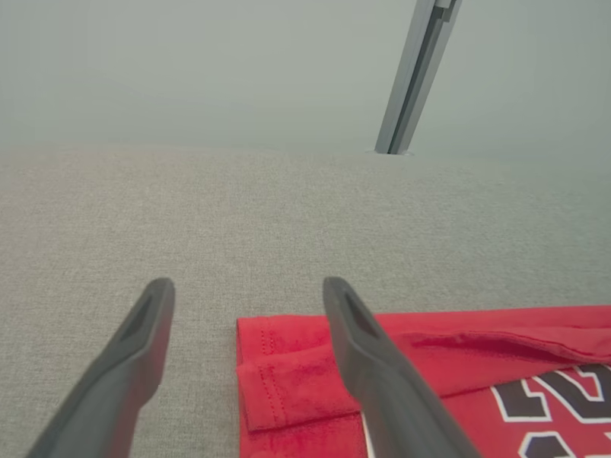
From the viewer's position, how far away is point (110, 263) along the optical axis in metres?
0.249

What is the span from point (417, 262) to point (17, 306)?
0.278 metres

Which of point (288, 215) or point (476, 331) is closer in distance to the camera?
point (476, 331)

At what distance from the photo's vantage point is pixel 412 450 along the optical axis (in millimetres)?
60

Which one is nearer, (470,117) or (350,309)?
(350,309)

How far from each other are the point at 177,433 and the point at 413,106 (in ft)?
2.342

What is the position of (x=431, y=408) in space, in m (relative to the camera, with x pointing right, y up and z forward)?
(0.023, -0.032, 0.067)

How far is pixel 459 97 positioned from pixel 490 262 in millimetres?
536

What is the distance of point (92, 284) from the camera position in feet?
0.758

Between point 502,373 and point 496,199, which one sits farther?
point 496,199

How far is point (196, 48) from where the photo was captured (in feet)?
2.049

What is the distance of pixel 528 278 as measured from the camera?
0.293 m

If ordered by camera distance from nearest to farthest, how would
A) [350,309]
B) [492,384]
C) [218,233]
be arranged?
1. [350,309]
2. [492,384]
3. [218,233]

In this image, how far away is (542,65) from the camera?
2.369 ft

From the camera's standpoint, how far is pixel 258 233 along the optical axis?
29.6cm

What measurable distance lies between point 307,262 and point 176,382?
0.127 metres

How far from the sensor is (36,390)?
0.561 ft

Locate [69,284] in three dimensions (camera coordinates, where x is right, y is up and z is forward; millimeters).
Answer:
(-158, -37, 229)

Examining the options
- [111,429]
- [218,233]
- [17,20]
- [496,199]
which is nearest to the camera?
[111,429]

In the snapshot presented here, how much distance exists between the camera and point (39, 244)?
25.7cm

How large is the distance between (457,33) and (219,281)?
640 mm

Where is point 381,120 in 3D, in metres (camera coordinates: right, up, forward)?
(0.142, 0.203, 0.748)

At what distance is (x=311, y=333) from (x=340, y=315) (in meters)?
0.125
